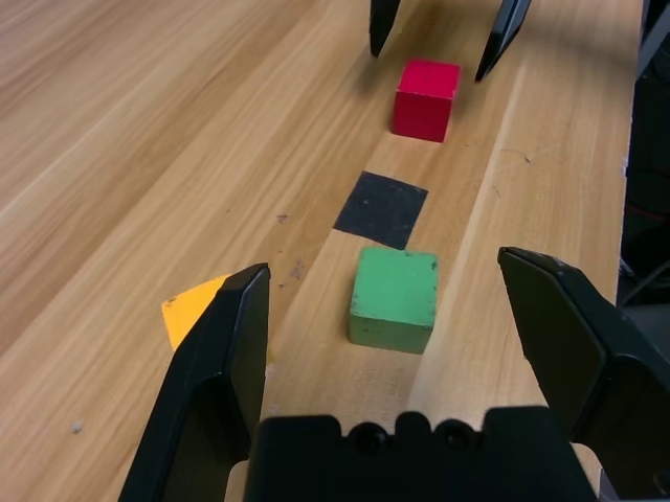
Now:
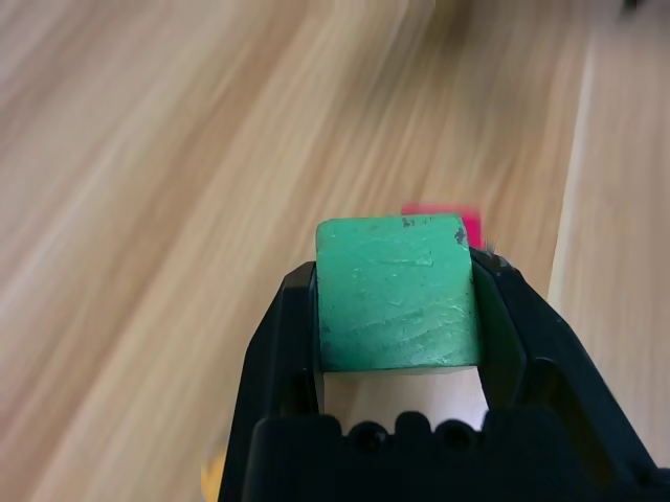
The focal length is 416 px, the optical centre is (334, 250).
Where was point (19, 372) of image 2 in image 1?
[22, 255]
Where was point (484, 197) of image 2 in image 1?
[427, 152]
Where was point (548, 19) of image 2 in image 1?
hidden
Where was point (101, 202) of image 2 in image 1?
[110, 138]
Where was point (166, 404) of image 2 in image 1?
[144, 283]
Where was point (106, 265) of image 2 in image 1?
[108, 182]
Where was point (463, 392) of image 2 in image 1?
hidden
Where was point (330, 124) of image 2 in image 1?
[309, 95]
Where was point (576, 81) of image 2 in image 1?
[511, 78]
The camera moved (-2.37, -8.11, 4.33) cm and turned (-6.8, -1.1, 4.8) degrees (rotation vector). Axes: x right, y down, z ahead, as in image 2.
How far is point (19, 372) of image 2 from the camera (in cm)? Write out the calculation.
Match in image 1: (22, 255)
Lens distortion: small
Corrected for the turn = (22, 255) rotated by (6.8, 1.1, -4.8) degrees = (33, 231)
Disparity in y = 231 - 372 = -141 px
Pixels from centre = 231 - 250 = -19 px
Depth = (focal length * move down - pixels from centre * move ahead) / disparity = (416 * (-8.11) - (-19) * 4.33) / (-141) = (-3373.76 - (-82.27)) / (-141) = -3291.49 / (-141) = 23.3 cm
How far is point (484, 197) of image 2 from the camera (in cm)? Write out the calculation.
Match in image 1: (427, 152)
Lens distortion: small
Corrected for the turn = (427, 152) rotated by (6.8, 1.1, -4.8) degrees = (428, 89)
Disparity in y = 89 - 197 = -108 px
Pixels from centre = 89 - 250 = -161 px
Depth = (focal length * move down - pixels from centre * move ahead) / disparity = (416 * (-8.11) - (-161) * 4.33) / (-108) = (-3373.76 - (-697.13)) / (-108) = -2676.63 / (-108) = 24.8 cm
